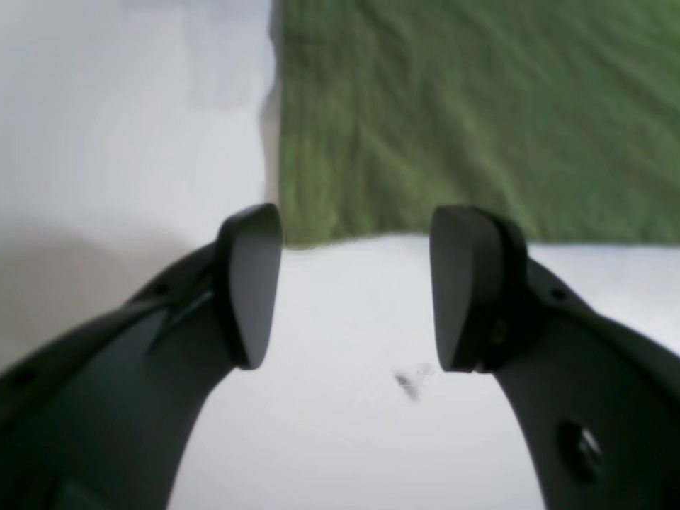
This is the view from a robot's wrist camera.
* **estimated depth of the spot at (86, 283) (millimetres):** 177
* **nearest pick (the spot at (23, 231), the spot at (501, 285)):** spot at (501, 285)
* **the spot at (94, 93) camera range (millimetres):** 204
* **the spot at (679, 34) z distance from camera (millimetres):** 239
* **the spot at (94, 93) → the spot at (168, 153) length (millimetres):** 53
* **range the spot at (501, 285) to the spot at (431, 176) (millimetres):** 129
